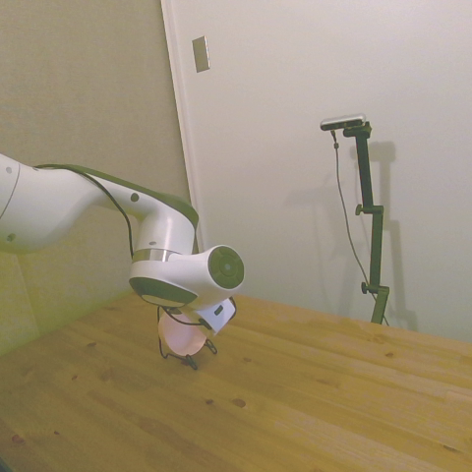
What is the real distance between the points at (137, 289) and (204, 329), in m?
0.232
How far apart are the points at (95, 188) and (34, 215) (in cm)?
10.5
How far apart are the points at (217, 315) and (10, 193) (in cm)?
41.4
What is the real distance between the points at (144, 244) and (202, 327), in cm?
25.7
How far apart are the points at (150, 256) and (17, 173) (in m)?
0.219
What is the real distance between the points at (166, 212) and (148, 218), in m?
0.031
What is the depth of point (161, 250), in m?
0.595
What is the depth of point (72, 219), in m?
0.494
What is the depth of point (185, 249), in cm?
61.8
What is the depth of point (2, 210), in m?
0.431
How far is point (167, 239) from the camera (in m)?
0.605
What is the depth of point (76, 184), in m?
0.503
